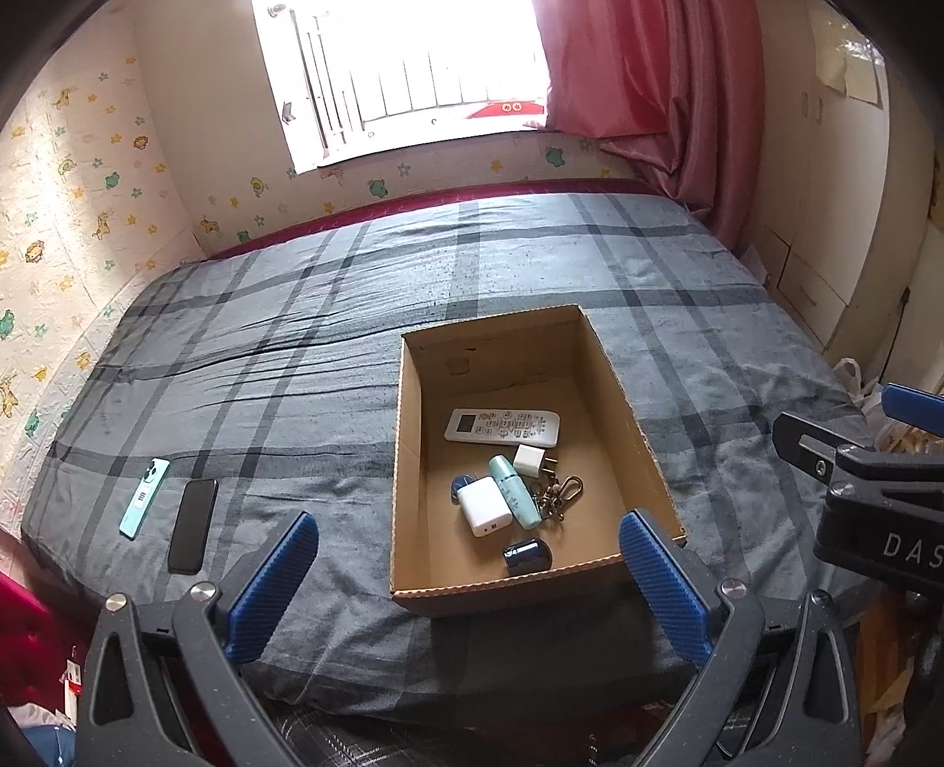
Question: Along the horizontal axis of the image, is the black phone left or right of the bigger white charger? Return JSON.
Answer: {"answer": "left"}

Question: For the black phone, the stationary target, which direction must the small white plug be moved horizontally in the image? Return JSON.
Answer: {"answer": "left"}

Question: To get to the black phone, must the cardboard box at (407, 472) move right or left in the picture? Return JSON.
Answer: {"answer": "left"}

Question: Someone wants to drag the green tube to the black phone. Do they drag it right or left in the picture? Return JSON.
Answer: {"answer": "left"}

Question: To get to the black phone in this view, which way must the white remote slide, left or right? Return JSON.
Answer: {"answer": "left"}

